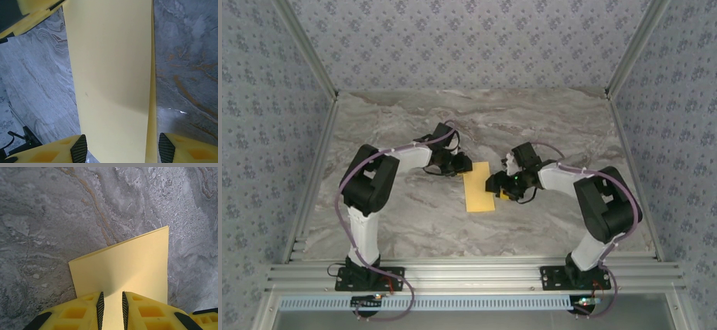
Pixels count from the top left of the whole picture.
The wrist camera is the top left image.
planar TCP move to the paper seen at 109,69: left: 10 mm, up: 33 mm
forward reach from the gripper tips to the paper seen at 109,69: 43 mm
